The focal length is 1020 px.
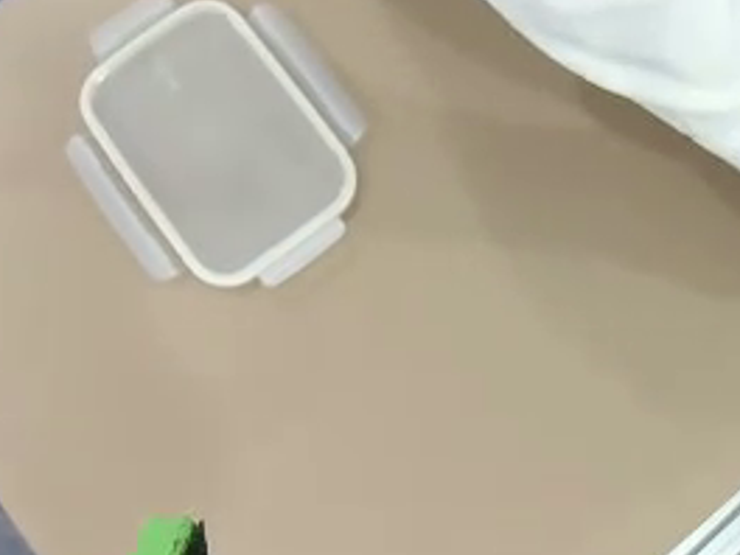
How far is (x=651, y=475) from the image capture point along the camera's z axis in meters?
0.643

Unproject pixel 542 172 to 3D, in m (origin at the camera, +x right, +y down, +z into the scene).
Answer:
(0.116, -0.071, 0.678)

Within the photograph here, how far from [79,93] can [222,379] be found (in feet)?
0.738

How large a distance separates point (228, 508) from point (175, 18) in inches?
13.24

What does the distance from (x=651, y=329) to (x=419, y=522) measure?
0.657ft

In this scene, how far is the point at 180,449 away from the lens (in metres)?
0.650

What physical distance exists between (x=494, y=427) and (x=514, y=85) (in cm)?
23.4

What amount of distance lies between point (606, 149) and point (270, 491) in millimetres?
322

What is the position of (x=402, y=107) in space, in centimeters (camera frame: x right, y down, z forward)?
(2.1, -11.5, 68.7)

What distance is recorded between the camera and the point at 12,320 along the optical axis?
0.666 m

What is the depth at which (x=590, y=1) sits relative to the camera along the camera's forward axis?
1.556 feet

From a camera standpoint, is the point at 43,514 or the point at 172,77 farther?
the point at 172,77

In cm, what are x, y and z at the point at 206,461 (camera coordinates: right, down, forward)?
(-10.8, 11.9, 65.0)

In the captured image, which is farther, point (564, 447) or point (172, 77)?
point (172, 77)

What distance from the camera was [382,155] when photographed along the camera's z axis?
68.1 cm

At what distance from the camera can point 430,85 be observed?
689mm

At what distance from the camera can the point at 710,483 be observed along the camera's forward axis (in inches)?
25.28

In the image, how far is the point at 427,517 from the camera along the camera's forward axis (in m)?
0.641

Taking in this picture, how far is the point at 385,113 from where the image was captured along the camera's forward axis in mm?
686

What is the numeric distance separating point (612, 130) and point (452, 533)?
29.4 cm
